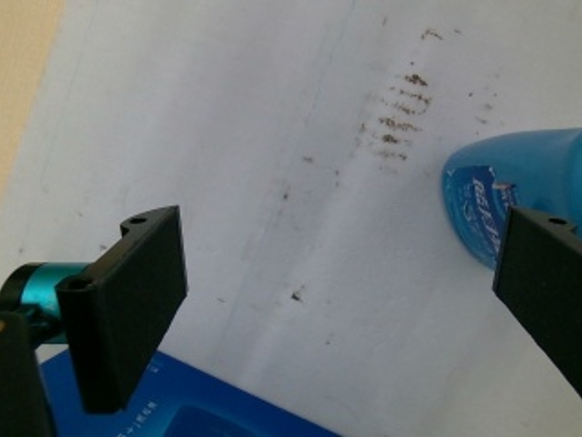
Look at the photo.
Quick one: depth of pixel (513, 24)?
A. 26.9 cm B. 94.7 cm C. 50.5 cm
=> A.
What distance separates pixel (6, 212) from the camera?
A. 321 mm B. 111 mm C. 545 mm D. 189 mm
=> A.
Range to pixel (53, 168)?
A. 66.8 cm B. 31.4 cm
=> B.
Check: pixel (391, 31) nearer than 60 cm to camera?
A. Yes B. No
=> A.
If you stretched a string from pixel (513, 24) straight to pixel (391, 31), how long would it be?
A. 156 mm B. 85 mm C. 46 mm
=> B.
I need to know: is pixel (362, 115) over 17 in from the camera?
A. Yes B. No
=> B.
